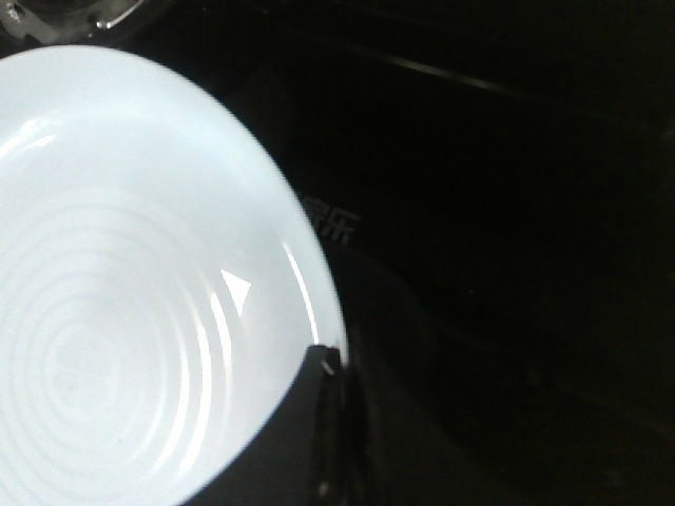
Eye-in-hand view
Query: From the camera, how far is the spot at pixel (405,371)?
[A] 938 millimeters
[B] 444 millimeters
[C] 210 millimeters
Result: [C]
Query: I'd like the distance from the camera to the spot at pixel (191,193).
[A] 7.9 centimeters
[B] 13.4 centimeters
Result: [B]
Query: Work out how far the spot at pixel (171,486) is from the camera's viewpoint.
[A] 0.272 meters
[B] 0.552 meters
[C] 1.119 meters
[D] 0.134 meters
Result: [D]
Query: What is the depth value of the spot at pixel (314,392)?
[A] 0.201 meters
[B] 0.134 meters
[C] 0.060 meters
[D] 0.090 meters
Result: [D]
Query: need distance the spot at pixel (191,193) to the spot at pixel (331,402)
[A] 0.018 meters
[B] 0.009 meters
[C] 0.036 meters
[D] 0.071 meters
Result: [D]
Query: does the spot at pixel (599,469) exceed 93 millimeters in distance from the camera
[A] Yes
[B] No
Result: [A]
